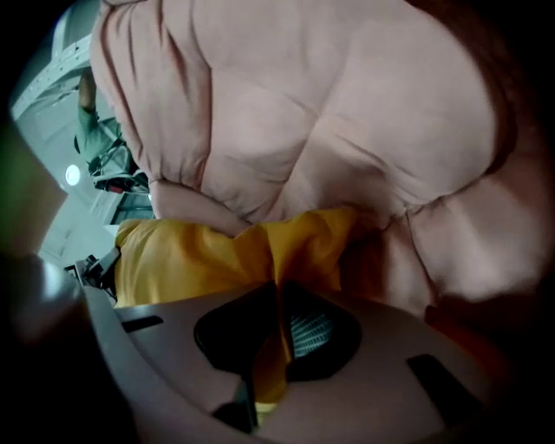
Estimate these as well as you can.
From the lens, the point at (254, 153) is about 7.0 inches away.
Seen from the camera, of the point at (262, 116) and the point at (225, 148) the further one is the point at (225, 148).
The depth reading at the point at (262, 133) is 5.9 inches.
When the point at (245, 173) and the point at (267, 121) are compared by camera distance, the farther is the point at (245, 173).
